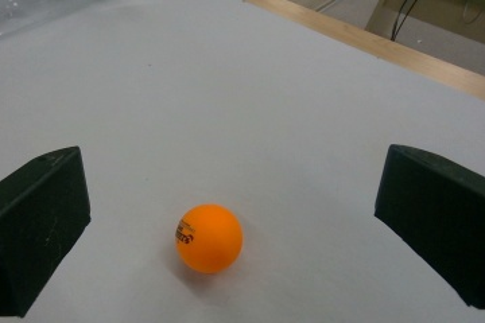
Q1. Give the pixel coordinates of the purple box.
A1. No purple box in view.

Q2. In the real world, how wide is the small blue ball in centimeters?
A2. Not in frame.

